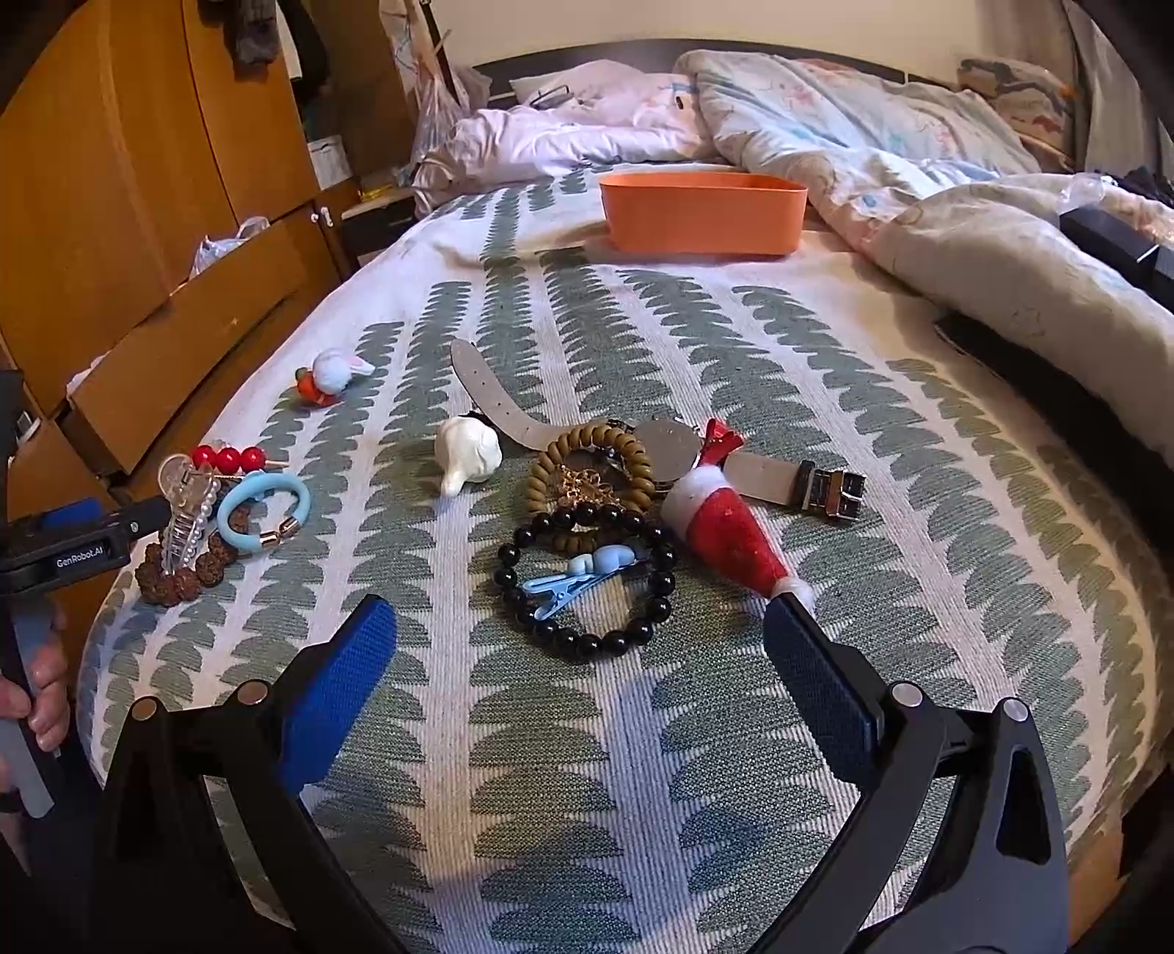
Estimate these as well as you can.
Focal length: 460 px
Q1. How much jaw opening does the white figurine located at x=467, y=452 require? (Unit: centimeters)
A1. 3.2 centimeters

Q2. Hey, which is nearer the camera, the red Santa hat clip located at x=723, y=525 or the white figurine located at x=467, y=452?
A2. the red Santa hat clip

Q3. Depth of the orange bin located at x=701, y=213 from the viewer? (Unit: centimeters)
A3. 33.9 centimeters

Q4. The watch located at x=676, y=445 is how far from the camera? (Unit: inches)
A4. 7.7 inches

